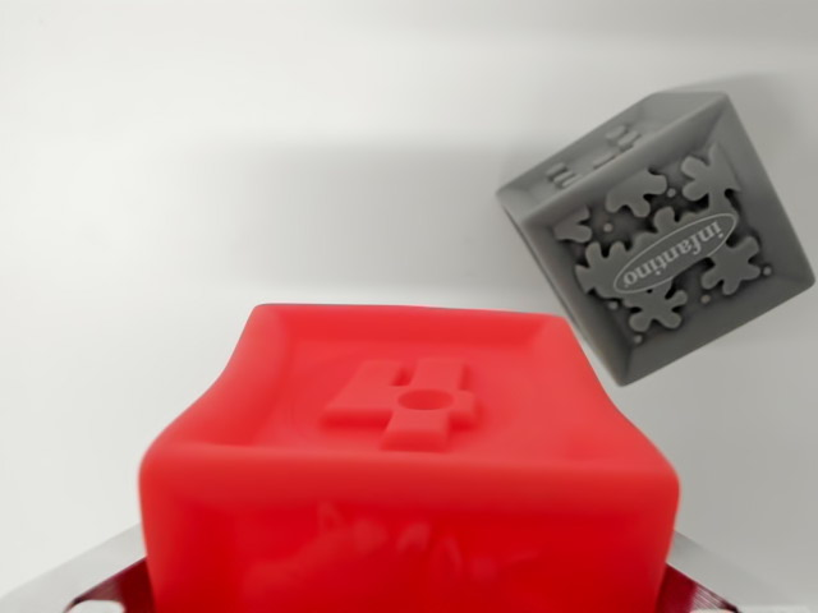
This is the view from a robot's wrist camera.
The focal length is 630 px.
Q: Please work out how wide the grey block at <666, 245> is. A rough figure will do.
A: 2 inches
Q: How far off is the grey block at <666, 245> from whoever took this picture? A rough figure will do.
A: 6 inches
